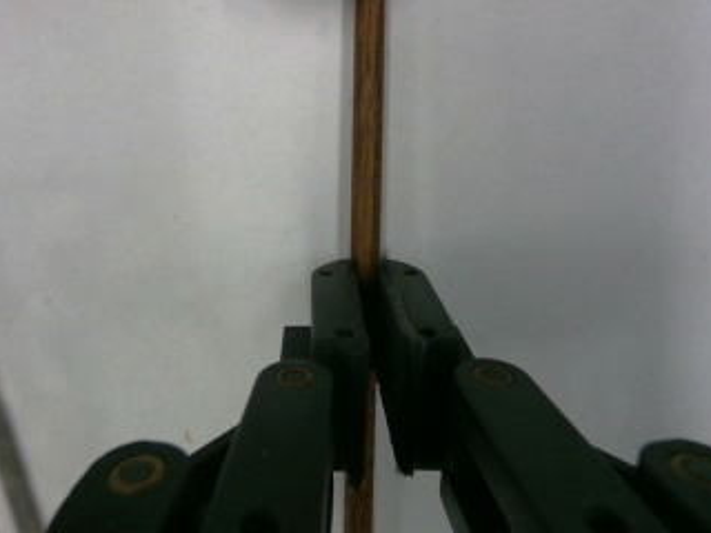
> What distance is the brown chopstick at x=365, y=134 from the camera at?
A: 4.5 cm
B: 9.8 cm
C: 14.4 cm
D: 6.6 cm
B
> What's the as-the-crow-flies distance from the brown chopstick at x=365, y=134 to the surface at x=652, y=405?
A: 9.2 cm
B: 17.7 cm
A
> Am I right that the surface at x=652, y=405 is closer to the camera than the surface at x=409, y=47, or not?
A: Yes
B: No
B
> What is the direct line distance between the surface at x=245, y=303 and the surface at x=225, y=343?
1.1 cm.
> How far back from the lens is the surface at x=498, y=149?
A: 6.8 cm
B: 10.0 cm
C: 3.1 cm
D: 4.6 cm
B
> The surface at x=245, y=303: less than 18 cm from camera?
A: No
B: Yes
B
